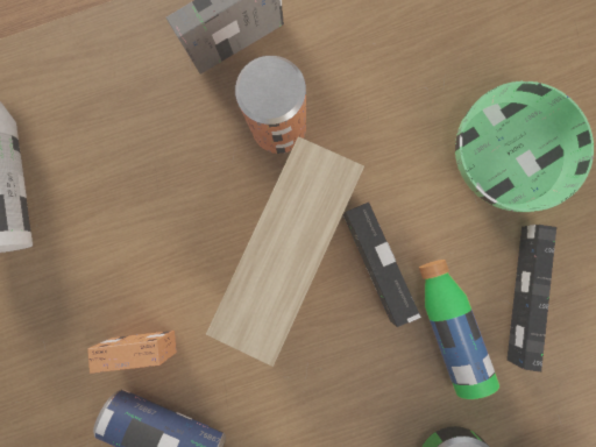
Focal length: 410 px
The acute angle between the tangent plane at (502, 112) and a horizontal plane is 0°.
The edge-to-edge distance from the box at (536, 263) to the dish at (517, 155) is 1.5 cm.
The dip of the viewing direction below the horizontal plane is 86°.
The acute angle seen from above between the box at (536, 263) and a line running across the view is 82°.
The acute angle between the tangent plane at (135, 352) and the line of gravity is 90°.
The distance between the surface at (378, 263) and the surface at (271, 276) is 16.3 cm.
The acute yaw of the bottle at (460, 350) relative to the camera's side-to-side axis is 71°.
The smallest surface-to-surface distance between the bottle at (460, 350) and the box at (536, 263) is 2.6 cm.
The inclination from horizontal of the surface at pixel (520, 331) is 90°.
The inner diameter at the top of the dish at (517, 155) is 14.2 cm.
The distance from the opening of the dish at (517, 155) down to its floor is 3.4 cm.
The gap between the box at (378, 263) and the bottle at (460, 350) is 1.2 cm.
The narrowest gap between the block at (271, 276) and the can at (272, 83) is 3.1 cm.
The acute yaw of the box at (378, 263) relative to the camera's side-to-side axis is 67°.
